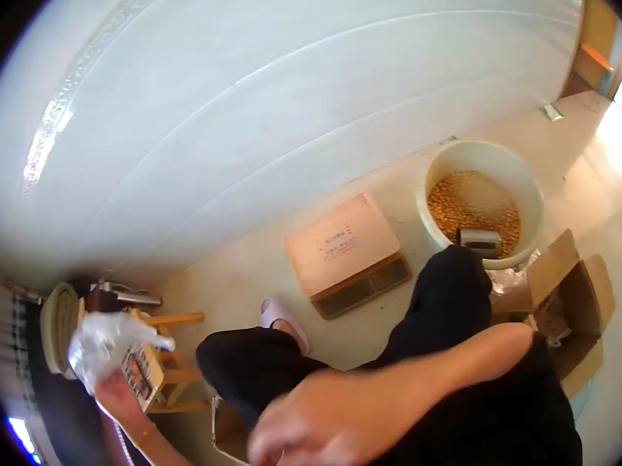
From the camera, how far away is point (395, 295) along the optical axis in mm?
727

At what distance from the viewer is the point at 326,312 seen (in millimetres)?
763

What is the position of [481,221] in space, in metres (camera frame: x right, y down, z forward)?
(0.483, -0.035, 0.560)

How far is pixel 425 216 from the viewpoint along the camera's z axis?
0.482 m

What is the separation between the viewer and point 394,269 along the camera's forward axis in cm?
70.5

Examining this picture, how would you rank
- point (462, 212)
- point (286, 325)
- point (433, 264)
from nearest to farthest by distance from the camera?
point (433, 264)
point (462, 212)
point (286, 325)

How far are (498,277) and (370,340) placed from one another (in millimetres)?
492

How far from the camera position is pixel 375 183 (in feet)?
3.073

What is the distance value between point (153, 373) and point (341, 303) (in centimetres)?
66.8

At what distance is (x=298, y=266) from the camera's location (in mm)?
761

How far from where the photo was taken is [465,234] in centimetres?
49.4

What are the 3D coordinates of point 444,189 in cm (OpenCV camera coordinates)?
(38.5, -12.9, 61.5)

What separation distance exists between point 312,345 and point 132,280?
3.514 feet

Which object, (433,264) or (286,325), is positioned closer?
(433,264)

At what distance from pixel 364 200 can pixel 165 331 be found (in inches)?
35.70

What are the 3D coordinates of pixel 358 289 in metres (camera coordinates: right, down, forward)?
(0.148, 0.176, 0.729)

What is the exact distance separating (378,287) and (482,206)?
1.339 ft

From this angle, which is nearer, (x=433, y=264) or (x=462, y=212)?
(x=433, y=264)

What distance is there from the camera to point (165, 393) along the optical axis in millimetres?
645

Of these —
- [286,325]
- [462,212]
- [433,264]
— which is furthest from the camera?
[286,325]

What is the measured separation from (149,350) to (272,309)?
46.7cm

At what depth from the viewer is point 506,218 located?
1.646 feet
